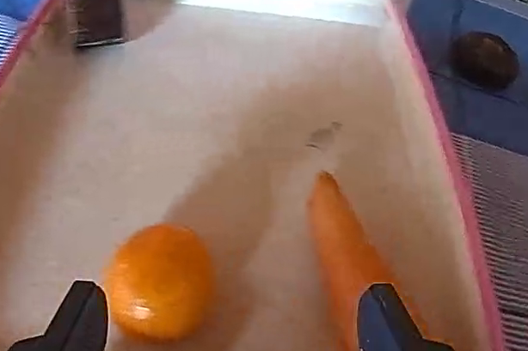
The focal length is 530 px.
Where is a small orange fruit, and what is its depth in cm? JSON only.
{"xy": [160, 276], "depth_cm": 14.9}
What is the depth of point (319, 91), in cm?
26.2
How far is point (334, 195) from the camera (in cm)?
18.4
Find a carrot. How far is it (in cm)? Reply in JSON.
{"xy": [352, 265], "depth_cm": 16.5}
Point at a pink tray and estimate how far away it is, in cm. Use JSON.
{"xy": [251, 79], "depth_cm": 26.4}
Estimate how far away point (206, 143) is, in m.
0.229
